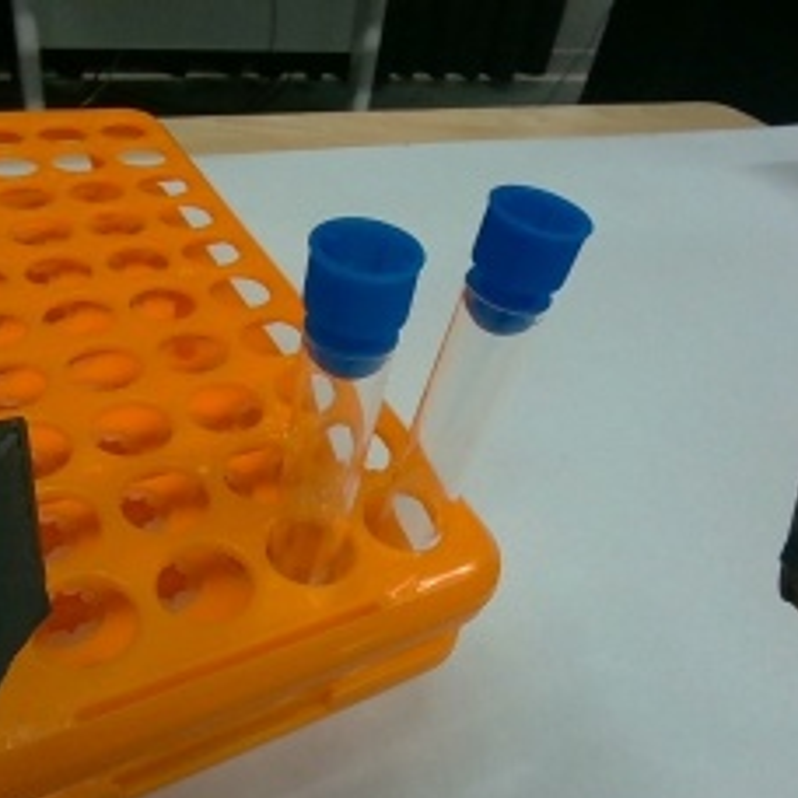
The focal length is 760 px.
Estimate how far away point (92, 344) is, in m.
0.191
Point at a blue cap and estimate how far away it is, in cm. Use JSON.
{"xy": [369, 253], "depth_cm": 10.8}
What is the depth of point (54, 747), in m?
0.120
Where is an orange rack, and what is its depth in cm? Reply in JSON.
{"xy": [36, 278], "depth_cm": 21.5}
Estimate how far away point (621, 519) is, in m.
0.242
